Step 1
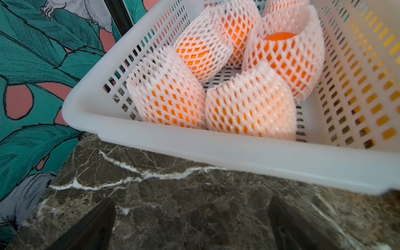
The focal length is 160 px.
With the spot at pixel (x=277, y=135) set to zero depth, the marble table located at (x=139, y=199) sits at five centimetres.
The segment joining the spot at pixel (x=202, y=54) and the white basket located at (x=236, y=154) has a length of seventeen centimetres.
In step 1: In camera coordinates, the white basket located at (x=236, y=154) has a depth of seven centimetres.
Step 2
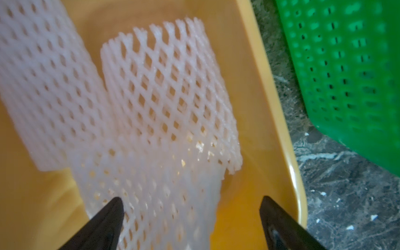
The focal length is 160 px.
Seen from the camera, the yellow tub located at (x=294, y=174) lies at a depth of eight centimetres.
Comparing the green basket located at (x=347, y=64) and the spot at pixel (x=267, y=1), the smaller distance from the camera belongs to the green basket located at (x=347, y=64).
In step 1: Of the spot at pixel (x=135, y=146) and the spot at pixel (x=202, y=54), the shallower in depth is the spot at pixel (x=135, y=146).
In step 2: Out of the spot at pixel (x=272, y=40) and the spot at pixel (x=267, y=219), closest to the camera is the spot at pixel (x=267, y=219).
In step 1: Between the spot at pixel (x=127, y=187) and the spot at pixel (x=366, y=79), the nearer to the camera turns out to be the spot at pixel (x=366, y=79).
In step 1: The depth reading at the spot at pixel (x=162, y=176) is nineteen centimetres.
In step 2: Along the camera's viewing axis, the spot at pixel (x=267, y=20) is thirteen centimetres out.
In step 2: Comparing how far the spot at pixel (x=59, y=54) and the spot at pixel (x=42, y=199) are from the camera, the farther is the spot at pixel (x=42, y=199).
